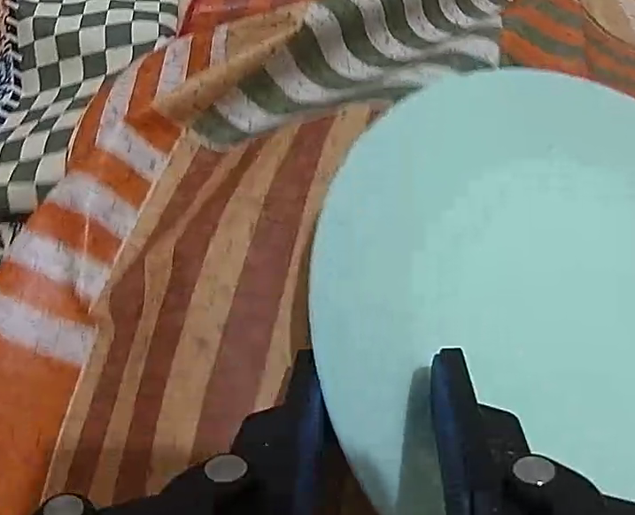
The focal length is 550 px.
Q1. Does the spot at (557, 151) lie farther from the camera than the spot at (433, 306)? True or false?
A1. True

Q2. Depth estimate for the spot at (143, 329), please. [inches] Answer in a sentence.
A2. From where the picture was taken, the spot at (143, 329) is about 6.0 in away.

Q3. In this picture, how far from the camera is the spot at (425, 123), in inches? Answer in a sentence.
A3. The estimated depth of the spot at (425, 123) from the camera is 6.1 in.

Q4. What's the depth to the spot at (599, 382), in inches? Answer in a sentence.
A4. From the viewpoint of this photo, the spot at (599, 382) is 5.3 in away.

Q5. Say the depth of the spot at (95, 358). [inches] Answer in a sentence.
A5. The camera sees the spot at (95, 358) at a depth of 6.2 in.

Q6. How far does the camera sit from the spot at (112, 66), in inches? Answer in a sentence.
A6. From the lens, the spot at (112, 66) is about 10.1 in away.

